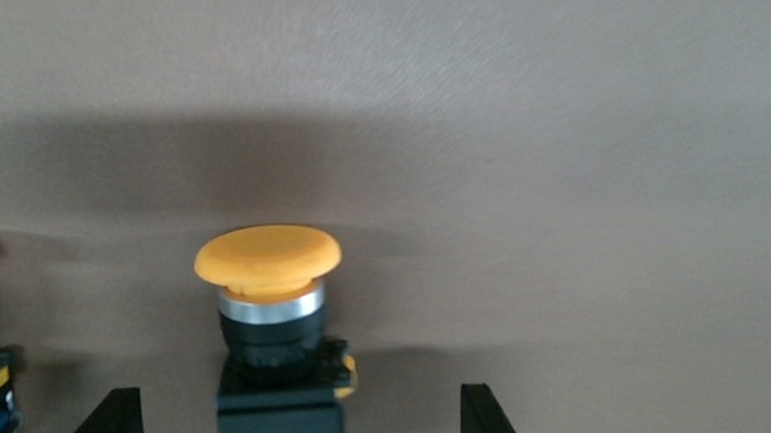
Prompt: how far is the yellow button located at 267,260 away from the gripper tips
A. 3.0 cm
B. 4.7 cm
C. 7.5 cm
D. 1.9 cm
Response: B

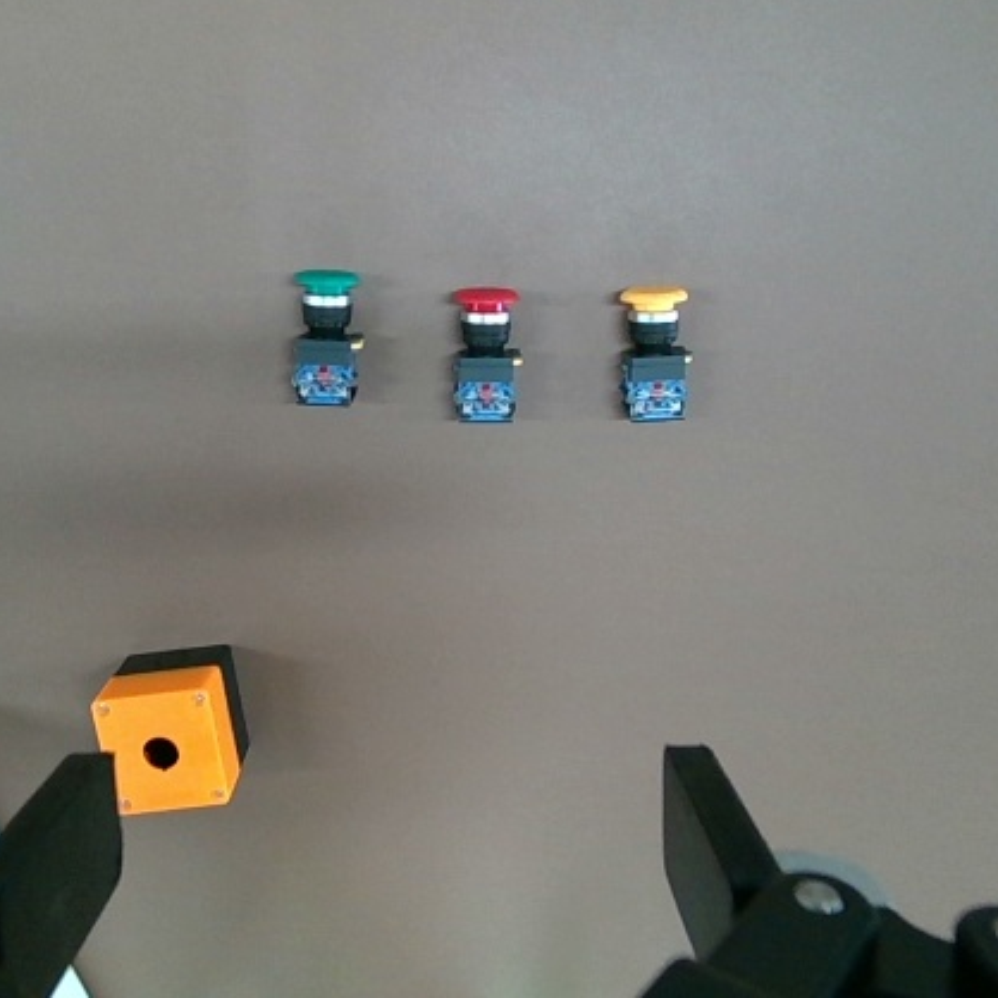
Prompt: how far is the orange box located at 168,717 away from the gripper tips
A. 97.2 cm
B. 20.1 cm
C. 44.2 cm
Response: C

